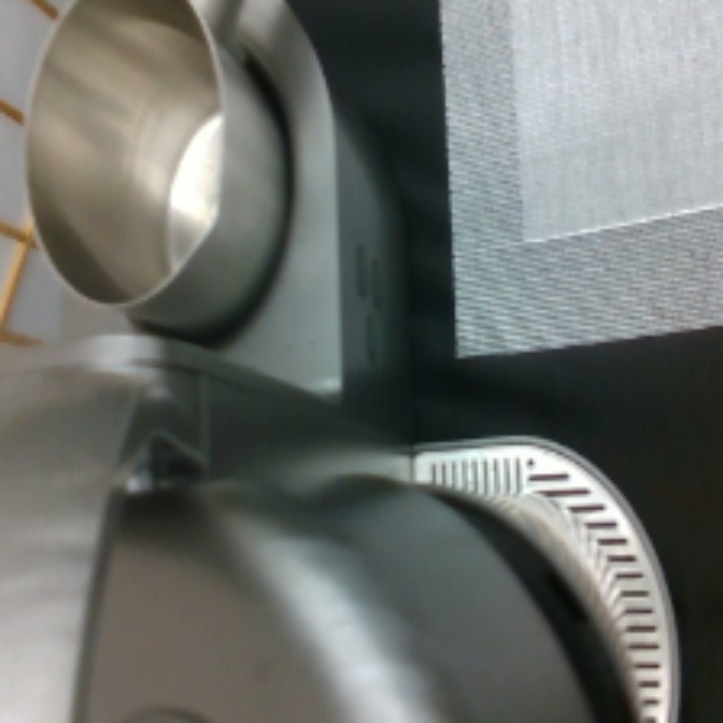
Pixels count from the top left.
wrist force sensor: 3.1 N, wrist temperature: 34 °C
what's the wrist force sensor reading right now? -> the wrist force sensor reads 3.1 N.
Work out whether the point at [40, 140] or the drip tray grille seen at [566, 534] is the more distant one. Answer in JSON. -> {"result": "drip tray grille seen at [566, 534]"}
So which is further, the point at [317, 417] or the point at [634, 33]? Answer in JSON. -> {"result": "point at [634, 33]"}
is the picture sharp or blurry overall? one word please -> blurry
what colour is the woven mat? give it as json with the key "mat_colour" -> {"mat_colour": "grey"}
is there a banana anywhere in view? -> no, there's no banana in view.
